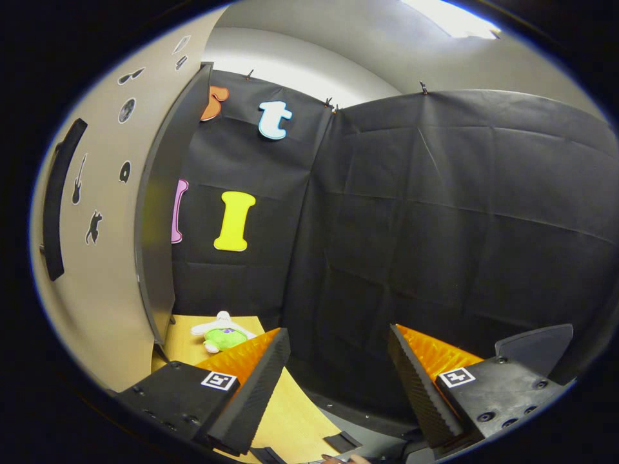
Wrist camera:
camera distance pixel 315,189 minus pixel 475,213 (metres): 0.547
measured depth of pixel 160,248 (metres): 0.470
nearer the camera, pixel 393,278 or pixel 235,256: pixel 393,278
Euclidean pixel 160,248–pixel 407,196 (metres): 0.864
